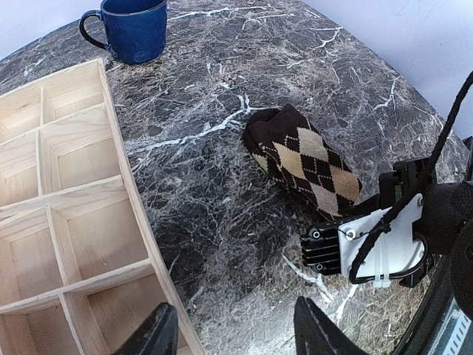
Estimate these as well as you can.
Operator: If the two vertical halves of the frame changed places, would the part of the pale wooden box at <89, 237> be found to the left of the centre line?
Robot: No
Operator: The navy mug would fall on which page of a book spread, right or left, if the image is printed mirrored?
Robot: Right
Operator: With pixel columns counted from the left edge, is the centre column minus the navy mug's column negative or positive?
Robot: Positive
